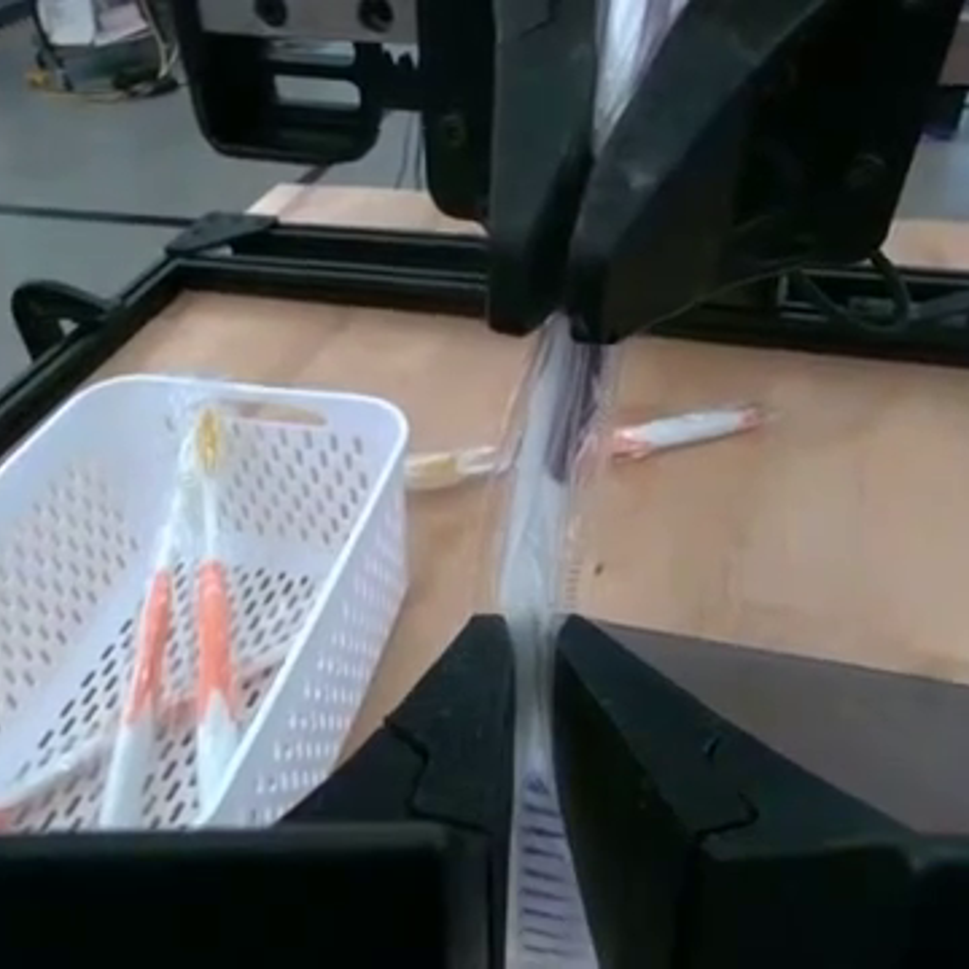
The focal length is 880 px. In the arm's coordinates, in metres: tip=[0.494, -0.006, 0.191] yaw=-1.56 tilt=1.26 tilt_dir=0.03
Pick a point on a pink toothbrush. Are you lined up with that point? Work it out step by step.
Pink toothbrush: at (679, 434)
Going straight down, the gripper lands: below the picture
Error right in the picture ≈ 0.094 m
Error up in the picture ≈ 0.276 m
Picture right, in the arm's axes = (cos(yaw), sin(yaw)) = (cos(-1.56), sin(-1.56)) = (0.011, -1.000)
Picture up, in the arm's axes = (-sin(yaw), cos(yaw)) = (1.000, 0.011)
Move = error right · picture right + error up · picture up = 0.094 · (0.011, -1.000) + 0.276 · (1.000, 0.011) = (0.277, -0.091) m
New position = tip + move = (0.494, -0.006) + (0.277, -0.091) = (0.771, -0.097) m
Distance to move = √(0.277² + (-0.091)²) = 0.292 m
Lined up (within 0.02 m)? 0.292 ≥ 0.02, so no
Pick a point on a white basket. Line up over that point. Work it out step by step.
White basket: at (90, 633)
Going straight down, the gripper lands: below the picture
Error right in the picture ≈ -0.169 m
Error up in the picture ≈ 0.177 m
Picture right, in the arm's axes = (cos(yaw), sin(yaw)) = (cos(-1.56), sin(-1.56)) = (0.011, -1.000)
Picture up, in the arm's axes = (-sin(yaw), cos(yaw)) = (1.000, 0.011)
Move = error right · picture right + error up · picture up = -0.169 · (0.011, -1.000) + 0.177 · (1.000, 0.011) = (0.175, 0.171) m
New position = tip + move = (0.494, -0.006) + (0.175, 0.171) = (0.669, 0.165) m
Distance to move = √(0.175² + 0.171²) = 0.245 m
Lined up before the move (within 0.02 m)? 0.245 ≥ 0.02, so no
